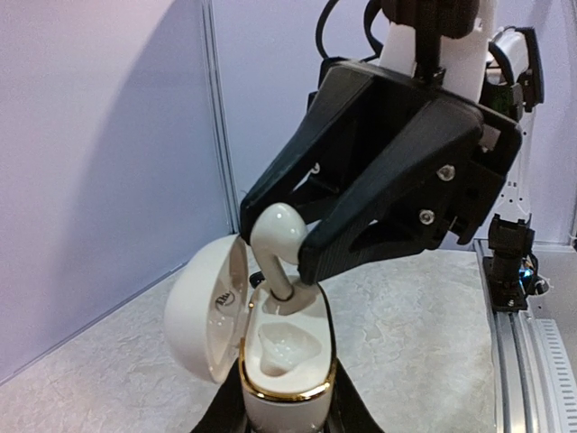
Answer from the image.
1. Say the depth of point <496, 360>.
0.329 meters, roughly.
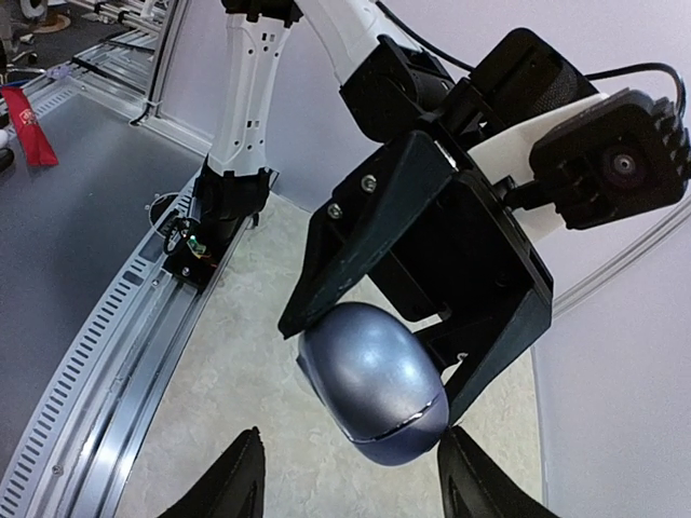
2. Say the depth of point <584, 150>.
0.092 meters, roughly.
